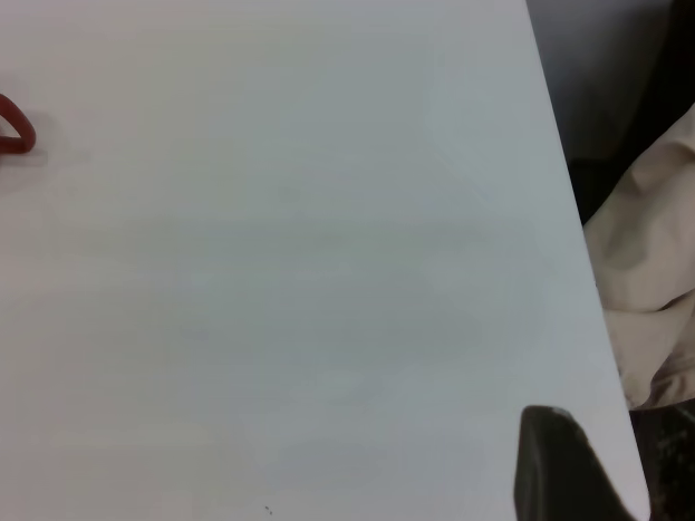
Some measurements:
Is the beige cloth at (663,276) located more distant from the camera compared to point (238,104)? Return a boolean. True
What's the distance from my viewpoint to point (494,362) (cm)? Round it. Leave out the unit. 50
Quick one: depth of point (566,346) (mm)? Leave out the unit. 511
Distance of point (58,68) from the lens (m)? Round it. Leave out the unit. 0.61
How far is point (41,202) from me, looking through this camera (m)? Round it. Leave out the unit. 0.54
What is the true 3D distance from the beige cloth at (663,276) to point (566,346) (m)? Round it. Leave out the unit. 0.36
